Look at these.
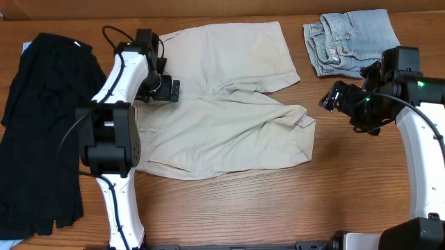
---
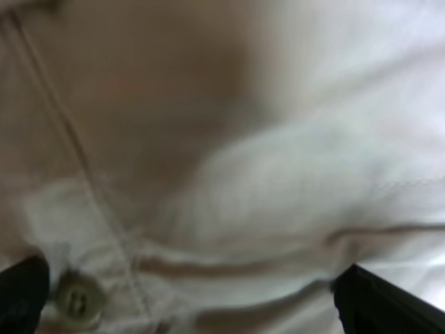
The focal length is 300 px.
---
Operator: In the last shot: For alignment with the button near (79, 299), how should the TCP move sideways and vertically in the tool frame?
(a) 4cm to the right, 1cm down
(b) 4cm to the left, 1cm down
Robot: b
